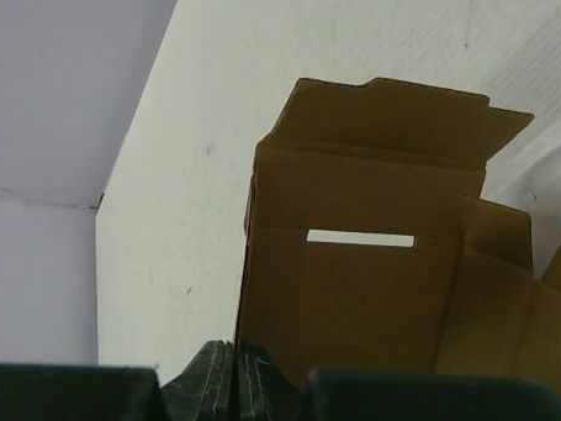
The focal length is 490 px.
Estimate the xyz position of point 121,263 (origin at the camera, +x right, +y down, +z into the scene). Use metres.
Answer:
(-0.213, 0.071, 0.640)

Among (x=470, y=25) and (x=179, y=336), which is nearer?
(x=470, y=25)

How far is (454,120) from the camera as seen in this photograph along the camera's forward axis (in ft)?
0.49

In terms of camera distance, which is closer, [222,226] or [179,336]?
[222,226]

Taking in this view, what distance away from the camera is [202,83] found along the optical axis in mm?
432

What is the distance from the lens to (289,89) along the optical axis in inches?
11.83

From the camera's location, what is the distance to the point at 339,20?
0.26m

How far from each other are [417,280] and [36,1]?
54.1 cm

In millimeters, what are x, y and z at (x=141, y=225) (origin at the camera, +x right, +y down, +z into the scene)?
(-166, 18, 570)

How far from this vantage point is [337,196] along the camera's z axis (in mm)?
152

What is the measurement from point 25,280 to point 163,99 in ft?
1.44

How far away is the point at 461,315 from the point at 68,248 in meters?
0.77

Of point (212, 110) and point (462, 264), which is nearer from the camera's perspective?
point (462, 264)

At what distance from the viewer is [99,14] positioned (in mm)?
542

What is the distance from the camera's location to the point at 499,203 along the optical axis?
0.568 ft

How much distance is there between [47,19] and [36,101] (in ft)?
0.45

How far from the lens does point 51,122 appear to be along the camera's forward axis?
665mm
